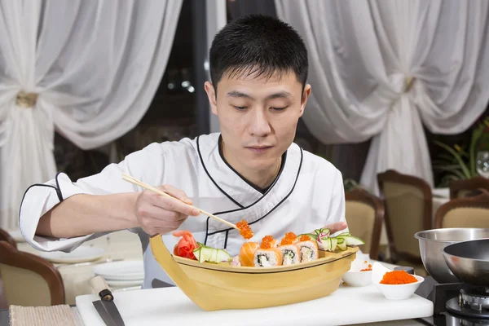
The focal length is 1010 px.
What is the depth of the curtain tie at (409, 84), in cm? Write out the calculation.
Endpoints: (412, 76), (405, 92)
Real size ≈ 8.5 cm
Apparent size = √((412 − 405)² + (92 − 76)²) = 17 px
Distance from the camera = focal length × real size / apparent size = 1010 × 8.5 / 17 = 505.0 cm
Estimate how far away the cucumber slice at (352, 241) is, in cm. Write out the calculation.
Endpoints: (345, 242), (364, 242)
Real size ≈ 2.6 cm
Apparent size = 364 − 345 = 19 px
Distance from the camera = focal length × real size / apparent size = 1010 × 2.6 / 19 = 138.2 cm
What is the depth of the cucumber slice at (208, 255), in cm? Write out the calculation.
Endpoints: (197, 257), (214, 257)
Real size ≈ 2.2 cm
Apparent size = 214 − 197 = 17 px
Distance from the camera = focal length × real size / apparent size = 1010 × 2.2 / 17 = 130.7 cm
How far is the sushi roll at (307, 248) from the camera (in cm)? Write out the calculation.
Endpoints: (304, 234), (310, 261)
Real size ≈ 3.8 cm
Apparent size = √((310 − 304)² + (261 − 234)²) = 28 px
Distance from the camera = focal length × real size / apparent size = 1010 × 3.8 / 28 = 137.1 cm
